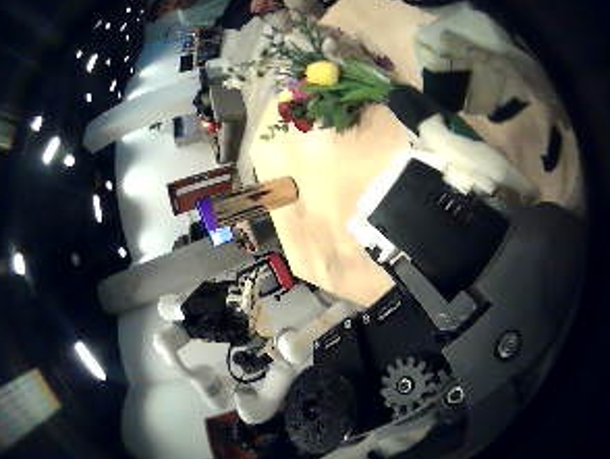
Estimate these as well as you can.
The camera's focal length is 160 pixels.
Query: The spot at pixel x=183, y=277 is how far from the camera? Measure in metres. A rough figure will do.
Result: 2.0 m
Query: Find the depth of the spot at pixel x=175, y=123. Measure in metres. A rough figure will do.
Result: 2.6 m
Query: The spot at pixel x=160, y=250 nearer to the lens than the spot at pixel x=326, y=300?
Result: nope
